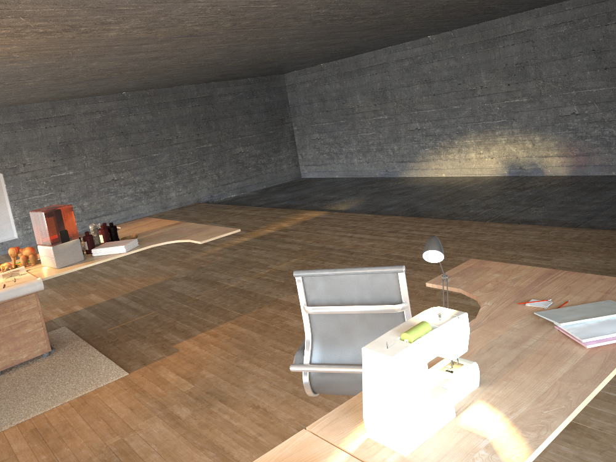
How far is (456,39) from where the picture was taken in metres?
9.17

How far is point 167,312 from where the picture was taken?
510 cm

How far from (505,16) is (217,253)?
578cm

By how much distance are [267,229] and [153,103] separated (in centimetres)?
480

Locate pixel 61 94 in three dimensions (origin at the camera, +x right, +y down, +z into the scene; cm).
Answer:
(-409, -226, 884)

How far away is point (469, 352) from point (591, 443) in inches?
41.0

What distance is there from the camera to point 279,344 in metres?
4.00

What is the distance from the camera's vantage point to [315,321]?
220 cm

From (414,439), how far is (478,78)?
28.4 ft

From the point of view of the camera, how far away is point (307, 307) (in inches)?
85.0

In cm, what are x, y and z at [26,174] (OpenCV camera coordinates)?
(-502, -102, 964)

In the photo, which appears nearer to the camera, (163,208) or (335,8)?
(335,8)

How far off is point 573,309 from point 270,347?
2.38 metres

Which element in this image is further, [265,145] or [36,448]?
[265,145]

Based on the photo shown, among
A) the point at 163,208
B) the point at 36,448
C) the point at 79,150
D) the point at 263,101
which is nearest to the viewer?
the point at 36,448

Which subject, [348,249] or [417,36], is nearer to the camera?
[348,249]

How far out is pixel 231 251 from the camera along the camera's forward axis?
6980 millimetres

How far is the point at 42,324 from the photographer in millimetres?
4441

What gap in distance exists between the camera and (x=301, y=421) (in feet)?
9.89

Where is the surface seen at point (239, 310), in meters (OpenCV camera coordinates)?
(-0.60, 0.68, 4.83)

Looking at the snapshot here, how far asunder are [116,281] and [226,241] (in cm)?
165

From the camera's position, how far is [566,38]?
7808 millimetres

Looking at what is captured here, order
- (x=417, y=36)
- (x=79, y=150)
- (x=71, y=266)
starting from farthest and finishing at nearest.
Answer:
(x=79, y=150) > (x=417, y=36) > (x=71, y=266)
